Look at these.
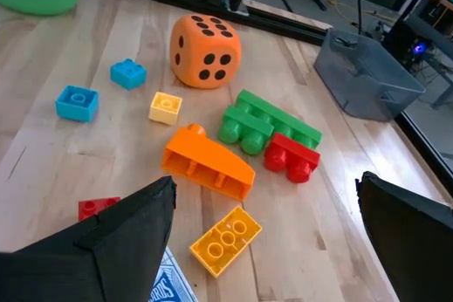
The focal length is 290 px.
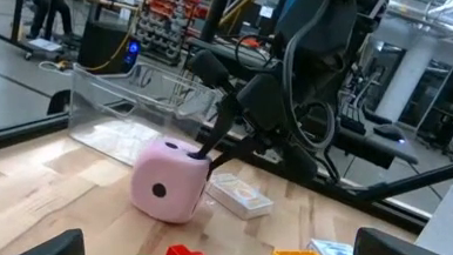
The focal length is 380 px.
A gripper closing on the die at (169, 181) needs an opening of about 8.4 cm.
